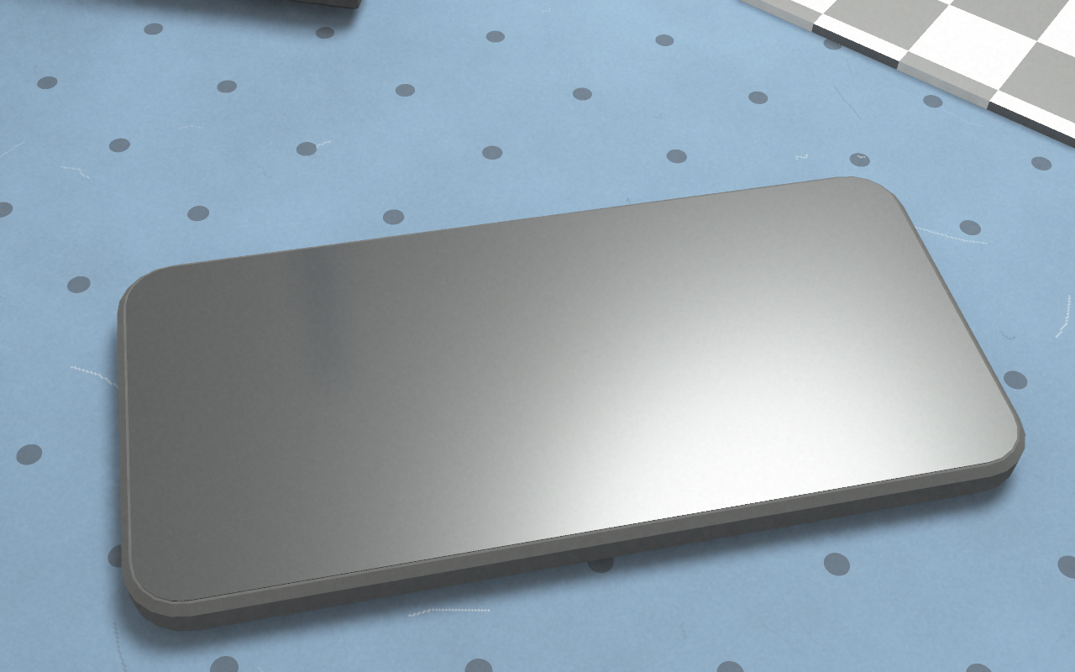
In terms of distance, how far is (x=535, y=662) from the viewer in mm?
215

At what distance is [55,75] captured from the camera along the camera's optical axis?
0.305m

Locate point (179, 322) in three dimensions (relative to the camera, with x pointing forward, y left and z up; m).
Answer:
(0.248, 0.068, 0.003)

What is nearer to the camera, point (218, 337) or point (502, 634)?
point (502, 634)

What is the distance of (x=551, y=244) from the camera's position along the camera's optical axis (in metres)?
0.264

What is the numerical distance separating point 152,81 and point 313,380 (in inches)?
4.13

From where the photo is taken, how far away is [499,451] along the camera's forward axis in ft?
0.760

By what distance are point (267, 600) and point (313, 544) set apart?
0.039ft

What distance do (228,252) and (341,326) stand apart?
3.8cm

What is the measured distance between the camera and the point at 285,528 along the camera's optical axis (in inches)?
8.68

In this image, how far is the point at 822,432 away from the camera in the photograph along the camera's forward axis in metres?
0.236

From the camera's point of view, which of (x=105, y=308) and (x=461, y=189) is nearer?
(x=105, y=308)

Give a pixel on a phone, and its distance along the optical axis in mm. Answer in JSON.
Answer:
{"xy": [537, 397], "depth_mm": 239}

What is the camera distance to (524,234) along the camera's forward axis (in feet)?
0.871

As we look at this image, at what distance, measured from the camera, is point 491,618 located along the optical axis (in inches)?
8.66

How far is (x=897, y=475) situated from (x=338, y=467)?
0.322ft

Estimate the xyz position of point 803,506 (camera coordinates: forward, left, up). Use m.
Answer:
(0.228, -0.046, -0.030)
